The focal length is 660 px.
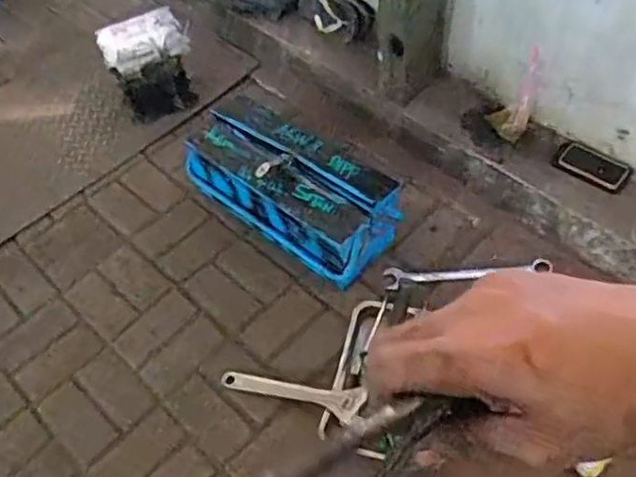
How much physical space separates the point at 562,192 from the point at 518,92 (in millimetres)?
283

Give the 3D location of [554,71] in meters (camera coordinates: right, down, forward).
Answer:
(0.562, -0.398, 1.562)

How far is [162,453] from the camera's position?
55.78 inches

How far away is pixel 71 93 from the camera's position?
2.033m

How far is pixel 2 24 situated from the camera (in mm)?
2380

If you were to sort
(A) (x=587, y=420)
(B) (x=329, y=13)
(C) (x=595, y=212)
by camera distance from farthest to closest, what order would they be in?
1. (B) (x=329, y=13)
2. (C) (x=595, y=212)
3. (A) (x=587, y=420)

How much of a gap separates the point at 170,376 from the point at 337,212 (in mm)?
539

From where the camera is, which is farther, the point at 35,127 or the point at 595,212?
the point at 35,127

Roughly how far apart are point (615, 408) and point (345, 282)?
1.303 meters

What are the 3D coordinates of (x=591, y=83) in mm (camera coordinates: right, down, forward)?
(627, -356, 1509)

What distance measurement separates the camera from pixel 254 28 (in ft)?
6.890

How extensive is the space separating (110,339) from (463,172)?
0.980 meters

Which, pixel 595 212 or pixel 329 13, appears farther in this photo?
pixel 329 13

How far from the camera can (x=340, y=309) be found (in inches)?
62.14

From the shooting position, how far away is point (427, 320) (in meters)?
0.270

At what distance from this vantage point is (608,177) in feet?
5.194

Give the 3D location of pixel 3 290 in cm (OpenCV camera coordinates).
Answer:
(-79.6, 13.2, 165.6)

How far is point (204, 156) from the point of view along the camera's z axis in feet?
5.457

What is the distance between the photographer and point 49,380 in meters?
1.545

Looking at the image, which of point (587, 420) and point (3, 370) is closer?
point (587, 420)

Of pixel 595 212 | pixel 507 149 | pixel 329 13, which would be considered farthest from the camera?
pixel 329 13

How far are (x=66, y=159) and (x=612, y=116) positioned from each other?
5.168ft

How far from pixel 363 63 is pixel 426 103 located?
0.227m
